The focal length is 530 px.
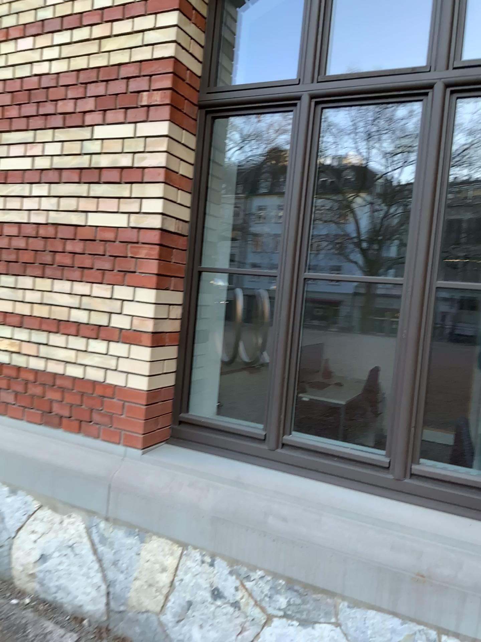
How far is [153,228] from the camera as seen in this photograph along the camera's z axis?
2561 millimetres

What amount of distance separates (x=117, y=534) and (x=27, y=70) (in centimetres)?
241

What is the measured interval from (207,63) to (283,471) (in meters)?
2.01

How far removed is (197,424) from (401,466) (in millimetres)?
1016

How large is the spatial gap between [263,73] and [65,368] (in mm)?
2846

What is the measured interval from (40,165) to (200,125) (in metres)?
0.90

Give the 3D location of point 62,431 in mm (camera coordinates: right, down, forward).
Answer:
(-919, 609, 2760)

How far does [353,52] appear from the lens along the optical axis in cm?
414

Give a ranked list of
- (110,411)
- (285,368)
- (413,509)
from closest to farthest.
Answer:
(413,509) → (285,368) → (110,411)

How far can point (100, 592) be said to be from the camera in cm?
252

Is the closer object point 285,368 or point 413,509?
point 413,509

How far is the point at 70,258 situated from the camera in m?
2.72

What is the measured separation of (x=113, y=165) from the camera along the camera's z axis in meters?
2.61

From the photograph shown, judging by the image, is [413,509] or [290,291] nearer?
[413,509]

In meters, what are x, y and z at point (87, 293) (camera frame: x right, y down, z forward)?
(-0.76, -0.10, 2.67)

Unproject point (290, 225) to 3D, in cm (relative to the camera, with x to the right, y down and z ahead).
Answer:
(24, -41, 246)

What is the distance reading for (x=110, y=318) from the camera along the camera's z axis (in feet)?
8.64

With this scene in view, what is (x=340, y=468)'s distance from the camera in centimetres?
231

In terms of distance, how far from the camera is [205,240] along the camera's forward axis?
2945 mm

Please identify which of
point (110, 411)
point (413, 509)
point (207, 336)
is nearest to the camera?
point (413, 509)

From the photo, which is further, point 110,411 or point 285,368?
point 110,411

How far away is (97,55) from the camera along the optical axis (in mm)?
2631

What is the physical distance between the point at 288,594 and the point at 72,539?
111 centimetres
